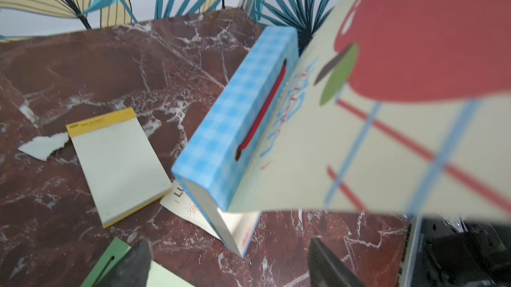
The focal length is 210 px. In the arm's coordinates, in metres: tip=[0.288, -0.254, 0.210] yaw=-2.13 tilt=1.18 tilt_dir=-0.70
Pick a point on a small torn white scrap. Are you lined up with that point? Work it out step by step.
Small torn white scrap: pixel (39, 148)
Spot straight below the gripper: (176, 284)
Offset right in the picture ≈ -0.203 m
Offset up in the picture ≈ 0.140 m
Picture right, in the arm's axes = (cos(yaw), sin(yaw)) = (cos(-2.13), sin(-2.13)) = (-0.531, -0.848)
Picture up, in the arm's axes = (-sin(yaw), cos(yaw)) = (0.848, -0.531)
Move = offset right × picture right + offset up × picture up = -0.203 × (-0.531, -0.848) + 0.140 × (0.848, -0.531) = (0.227, 0.098) m
Target = tip + move = (0.288, -0.254) + (0.227, 0.098) = (0.515, -0.156) m
Distance to move = √(0.227² + 0.098²) = 0.247 m
Lined up (within 0.02 m)? 0.247 ≥ 0.02, so no
